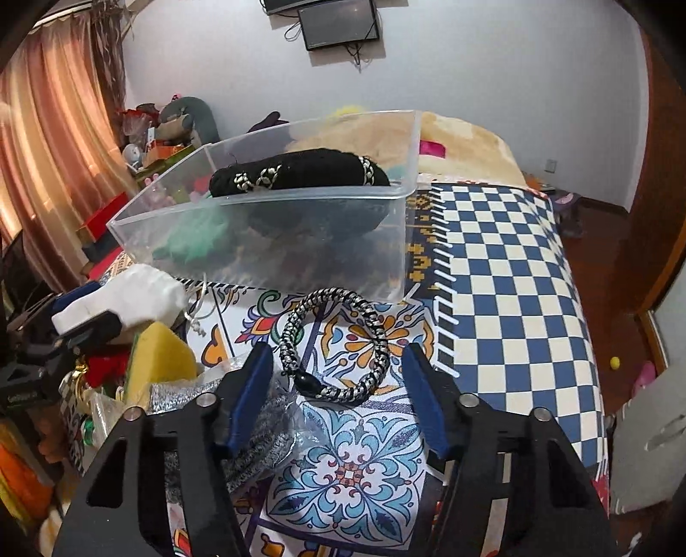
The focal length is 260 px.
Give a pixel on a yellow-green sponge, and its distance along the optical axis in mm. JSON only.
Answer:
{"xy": [159, 360], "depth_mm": 106}

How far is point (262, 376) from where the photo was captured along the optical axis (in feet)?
0.31

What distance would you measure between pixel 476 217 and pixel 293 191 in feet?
0.51

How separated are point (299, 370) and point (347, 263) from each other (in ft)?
0.19

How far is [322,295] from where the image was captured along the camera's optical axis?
15.6 cm

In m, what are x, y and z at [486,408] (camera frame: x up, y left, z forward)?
(-0.039, -0.047, 0.066)

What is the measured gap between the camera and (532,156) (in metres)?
1.14

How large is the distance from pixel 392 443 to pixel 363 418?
0.02 metres

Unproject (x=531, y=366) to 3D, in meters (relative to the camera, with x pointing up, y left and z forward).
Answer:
(-0.042, -0.100, 0.103)

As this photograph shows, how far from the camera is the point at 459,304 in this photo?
0.14m

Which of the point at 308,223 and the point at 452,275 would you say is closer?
the point at 308,223

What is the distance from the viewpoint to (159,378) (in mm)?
102

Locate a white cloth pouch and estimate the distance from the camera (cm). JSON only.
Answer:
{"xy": [129, 296], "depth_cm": 15.5}

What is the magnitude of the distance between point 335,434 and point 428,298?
90mm

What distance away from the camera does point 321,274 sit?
146 millimetres

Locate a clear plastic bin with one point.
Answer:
[300, 253]

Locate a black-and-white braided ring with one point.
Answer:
(335, 343)

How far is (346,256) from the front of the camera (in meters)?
0.13

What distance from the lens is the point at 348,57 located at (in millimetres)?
1040

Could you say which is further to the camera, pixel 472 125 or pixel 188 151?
pixel 188 151

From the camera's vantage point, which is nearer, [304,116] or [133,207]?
[133,207]
